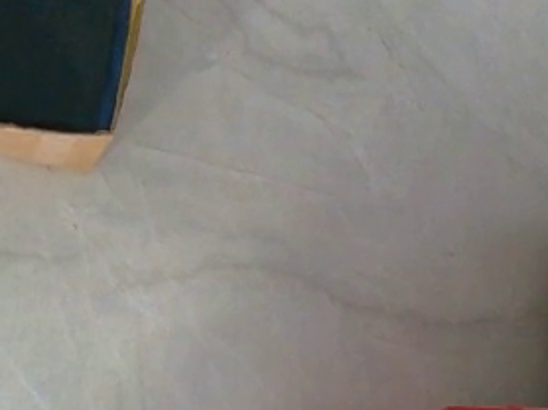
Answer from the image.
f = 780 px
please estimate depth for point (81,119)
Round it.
30 cm.
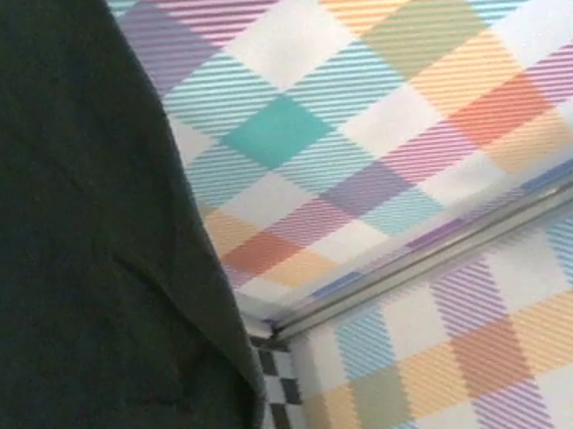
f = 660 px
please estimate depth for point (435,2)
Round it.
59 cm.
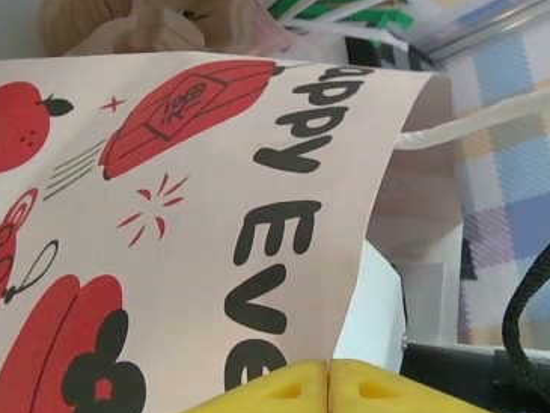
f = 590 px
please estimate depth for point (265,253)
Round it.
12 cm.
